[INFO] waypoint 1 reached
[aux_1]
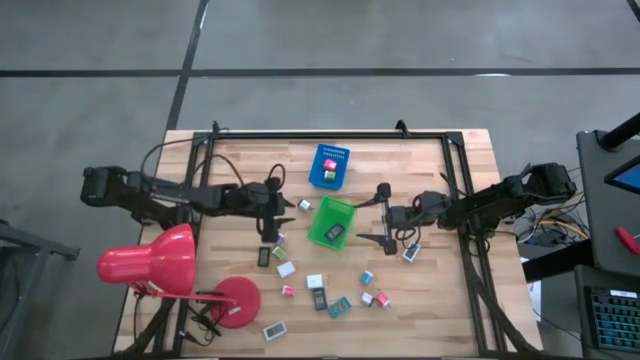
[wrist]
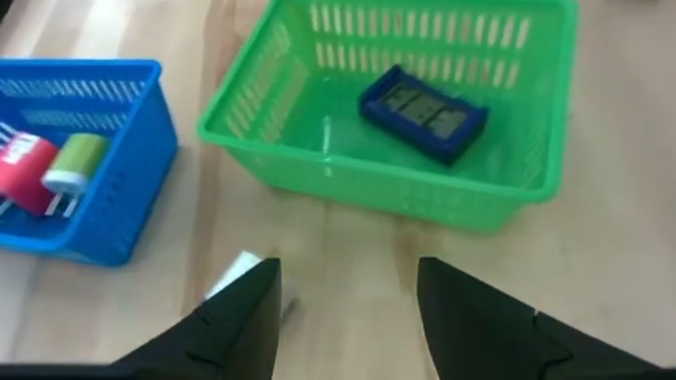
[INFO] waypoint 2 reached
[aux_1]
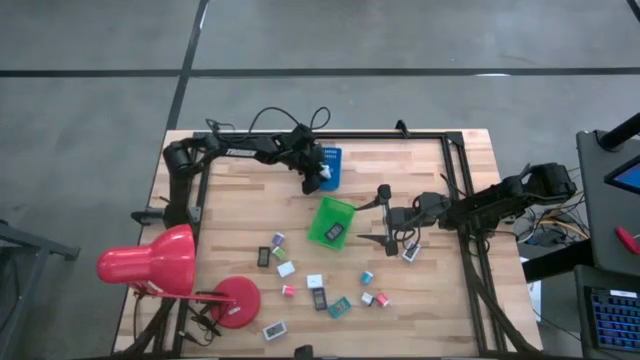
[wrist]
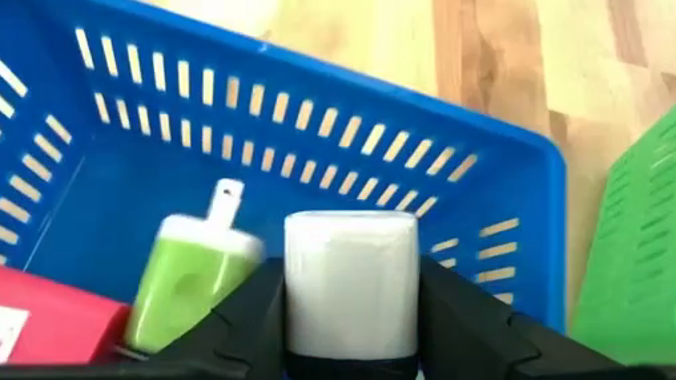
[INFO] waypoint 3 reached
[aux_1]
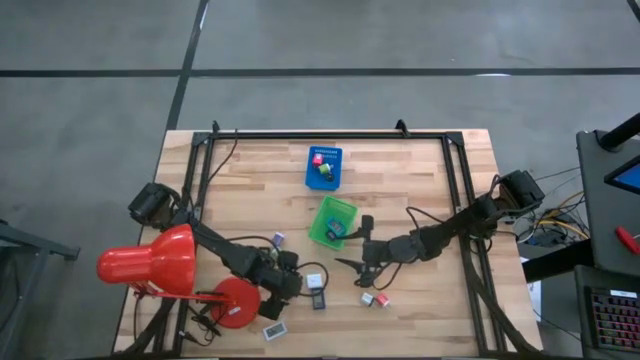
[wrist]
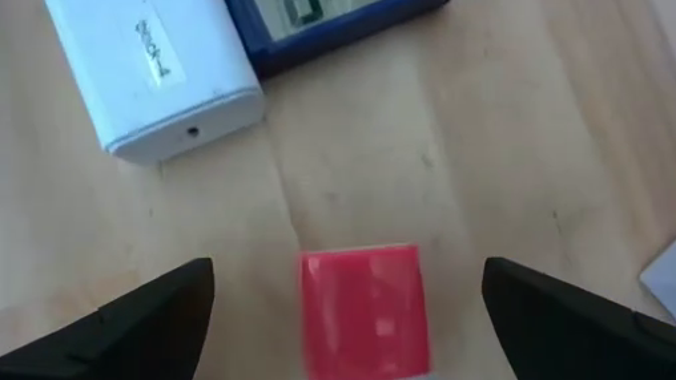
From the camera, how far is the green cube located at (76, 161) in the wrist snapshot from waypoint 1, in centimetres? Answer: 23.0 cm.
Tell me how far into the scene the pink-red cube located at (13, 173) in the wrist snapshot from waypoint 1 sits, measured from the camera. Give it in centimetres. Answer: 23.0 cm.
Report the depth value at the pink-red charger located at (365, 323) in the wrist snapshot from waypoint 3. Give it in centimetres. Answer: 8.5 cm.
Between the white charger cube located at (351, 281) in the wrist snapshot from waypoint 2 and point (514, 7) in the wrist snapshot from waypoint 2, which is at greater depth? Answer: Point (514, 7) in the wrist snapshot from waypoint 2.
